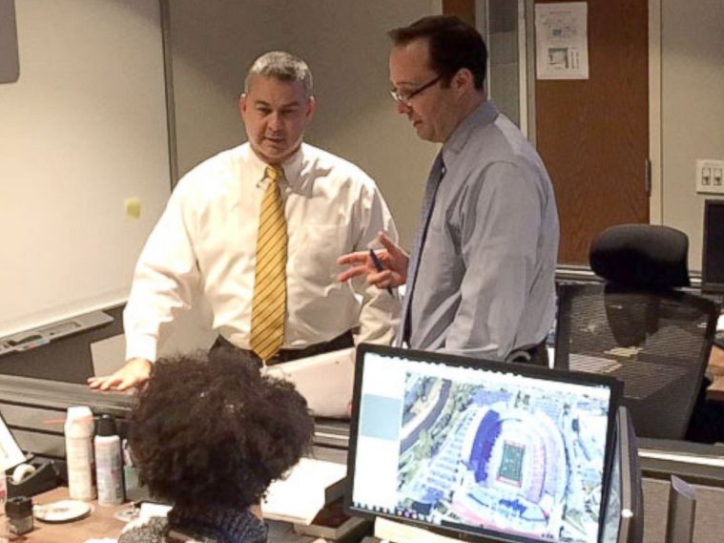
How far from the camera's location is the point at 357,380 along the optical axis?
8.27 ft

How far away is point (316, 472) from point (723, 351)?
1.88 meters

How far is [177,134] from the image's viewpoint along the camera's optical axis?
5.36 metres

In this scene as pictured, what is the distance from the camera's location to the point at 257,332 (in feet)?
11.9

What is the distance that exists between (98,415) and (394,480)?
0.82 metres

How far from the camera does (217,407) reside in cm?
192

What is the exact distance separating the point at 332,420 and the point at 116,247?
2.23 m

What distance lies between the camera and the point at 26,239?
15.2 ft

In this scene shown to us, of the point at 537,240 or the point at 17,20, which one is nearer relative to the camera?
the point at 537,240

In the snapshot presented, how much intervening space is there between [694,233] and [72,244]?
2337 mm

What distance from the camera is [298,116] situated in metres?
3.58

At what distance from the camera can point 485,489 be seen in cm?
239

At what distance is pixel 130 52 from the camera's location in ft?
16.6

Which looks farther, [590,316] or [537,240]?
[590,316]

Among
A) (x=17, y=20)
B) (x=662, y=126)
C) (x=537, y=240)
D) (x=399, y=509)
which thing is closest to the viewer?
(x=399, y=509)

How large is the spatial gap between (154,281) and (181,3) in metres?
2.09

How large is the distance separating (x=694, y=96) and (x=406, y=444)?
3.17 meters

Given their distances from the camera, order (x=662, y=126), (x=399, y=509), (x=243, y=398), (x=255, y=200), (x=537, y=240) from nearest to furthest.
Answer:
(x=243, y=398) < (x=399, y=509) < (x=537, y=240) < (x=255, y=200) < (x=662, y=126)

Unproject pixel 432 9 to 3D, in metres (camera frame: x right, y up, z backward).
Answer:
(0.29, 1.07, -5.72)

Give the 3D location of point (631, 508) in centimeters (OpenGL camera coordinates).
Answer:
(33, -29, -172)

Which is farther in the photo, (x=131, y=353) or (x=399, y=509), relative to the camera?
(x=131, y=353)

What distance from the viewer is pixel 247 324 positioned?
364 cm

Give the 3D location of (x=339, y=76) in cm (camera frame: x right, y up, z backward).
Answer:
(-10, 83, -594)
